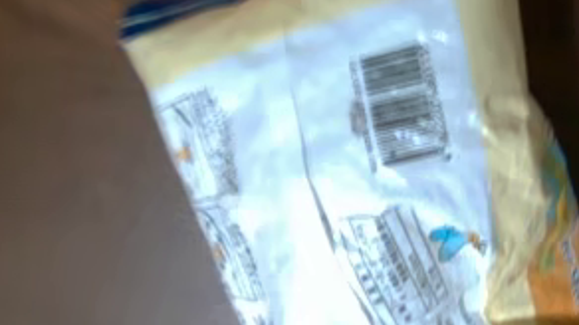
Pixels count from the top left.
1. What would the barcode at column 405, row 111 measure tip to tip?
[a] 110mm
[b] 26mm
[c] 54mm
b
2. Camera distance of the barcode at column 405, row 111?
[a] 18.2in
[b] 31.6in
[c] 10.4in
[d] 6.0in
d
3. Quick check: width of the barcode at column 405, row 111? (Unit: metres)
0.016m
